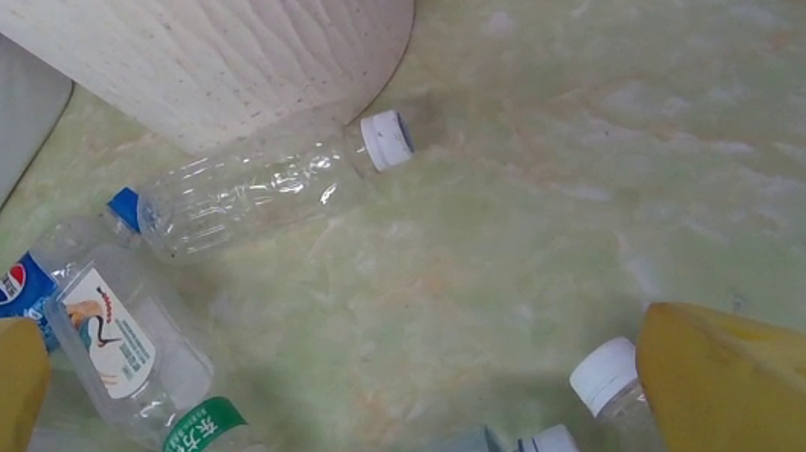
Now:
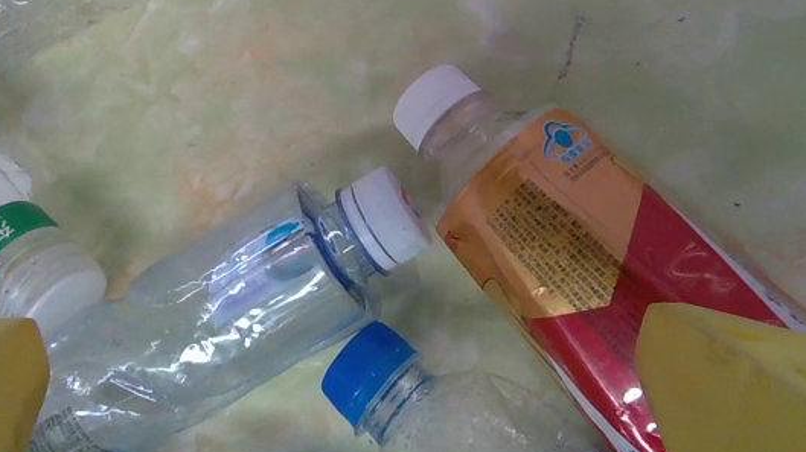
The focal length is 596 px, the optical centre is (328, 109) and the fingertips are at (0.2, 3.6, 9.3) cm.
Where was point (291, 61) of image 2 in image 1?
[461, 295]
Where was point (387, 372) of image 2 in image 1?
out of view
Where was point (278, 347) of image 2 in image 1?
out of view
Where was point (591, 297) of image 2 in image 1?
out of view
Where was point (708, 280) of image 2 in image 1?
out of view
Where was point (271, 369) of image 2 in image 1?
out of view
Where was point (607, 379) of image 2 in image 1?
out of view
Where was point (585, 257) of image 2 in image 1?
out of view
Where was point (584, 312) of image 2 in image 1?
out of view
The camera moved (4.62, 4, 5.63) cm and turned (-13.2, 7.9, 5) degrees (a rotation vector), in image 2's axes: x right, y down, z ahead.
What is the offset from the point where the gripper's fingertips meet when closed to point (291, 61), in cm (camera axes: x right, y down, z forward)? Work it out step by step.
Same point in image 1: (461, 295)
Lens distortion: small
Corrected for the turn = (461, 295) rotated by (13.2, -7.9, -5) degrees = (382, 142)
Disparity in x = 382 - 291 = 91 px
Pixels from centre = 382 - 328 = 54 px
Depth = (focal length * move right - pixels from centre * move ahead) / disparity = (596 * 4.62 - 54 * 5.63) / 91 = (2753.52 - 304.02) / 91 = 2449.5 / 91 = 26.9 cm
Right of the camera = (x - centre x) * depth / focal length = (291 - 328) * 26.9 / 596 = -1.7 cm
Down from the camera = (y - centre y) * depth / focal length = (61 - 109) * 26.9 / 596 = -2.2 cm
From the fingertips = (right, down, depth) - fingertips = (-1.7, -2.2, 26.9) - (0.2, 3.6, 9.3) = (-1.9, -5.8, 17.6) cm
Is that point where the fingertips would close? no
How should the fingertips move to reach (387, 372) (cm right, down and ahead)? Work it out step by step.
Same point in image 1: out of view, so can't triangulate
Estimated depth ~ 17.9 cm
Right of the camera = (x - centre x) * depth / focal length = (387 - 328) * 17.9 / 596 = 1.8 cm
Down from the camera = (y - centre y) * depth / focal length = (372 - 109) * 17.9 / 596 = 7.9 cm
From the fingertips = (right, down, depth) - fingertips = (1.8, 7.9, 17.9) - (0.2, 3.6, 9.3) = (1.6, 4.3, 8.6) cm
Is that point where the fingertips would close? no
